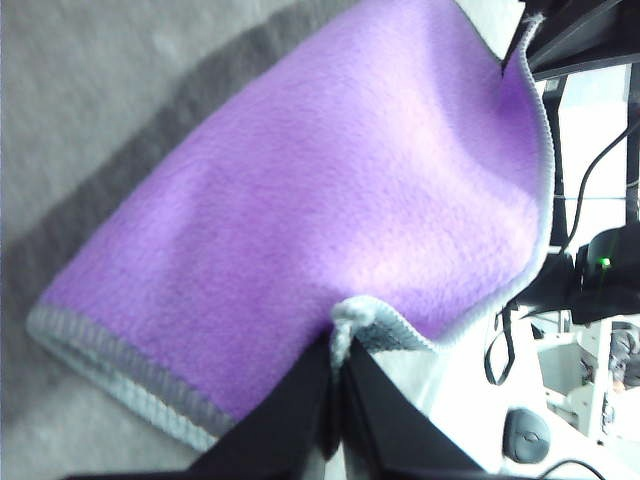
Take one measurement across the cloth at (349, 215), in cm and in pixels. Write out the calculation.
True size ≈ 19.6 cm
Edges: (117, 397), (530, 75)
Size in the image = √((530 − 117)² + (397 − 75)²) = 524 px
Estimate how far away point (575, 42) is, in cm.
23.7
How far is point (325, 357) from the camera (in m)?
0.108
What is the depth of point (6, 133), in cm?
10.8
